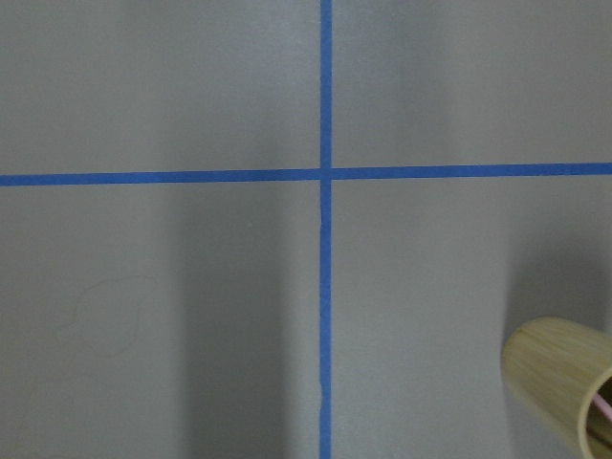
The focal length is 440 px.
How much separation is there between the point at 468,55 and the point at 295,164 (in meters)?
0.174

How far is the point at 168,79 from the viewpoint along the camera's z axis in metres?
0.398

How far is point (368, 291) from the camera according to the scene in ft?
1.250

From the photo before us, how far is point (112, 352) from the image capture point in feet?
1.308

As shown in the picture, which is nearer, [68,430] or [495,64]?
[495,64]

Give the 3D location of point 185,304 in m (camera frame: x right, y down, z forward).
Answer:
(-0.108, 0.068, 0.394)

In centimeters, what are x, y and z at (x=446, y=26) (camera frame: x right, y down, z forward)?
(11.9, -17.3, 37.9)

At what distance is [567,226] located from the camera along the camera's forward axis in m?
0.368

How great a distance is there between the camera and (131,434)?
396 mm

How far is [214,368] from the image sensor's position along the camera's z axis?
39.1 cm

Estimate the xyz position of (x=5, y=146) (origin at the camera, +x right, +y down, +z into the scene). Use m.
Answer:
(-0.281, -0.076, 0.409)

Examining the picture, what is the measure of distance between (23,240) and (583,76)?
0.514 meters

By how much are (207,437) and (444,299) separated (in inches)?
9.44

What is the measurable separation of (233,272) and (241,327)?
0.049 meters

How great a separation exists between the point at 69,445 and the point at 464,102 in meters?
0.464

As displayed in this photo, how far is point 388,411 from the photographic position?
37.8cm

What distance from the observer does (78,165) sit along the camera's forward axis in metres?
0.404

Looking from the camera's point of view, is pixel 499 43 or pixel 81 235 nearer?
pixel 499 43

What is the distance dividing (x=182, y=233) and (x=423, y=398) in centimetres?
25.3

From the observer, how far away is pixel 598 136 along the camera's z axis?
36.8 centimetres
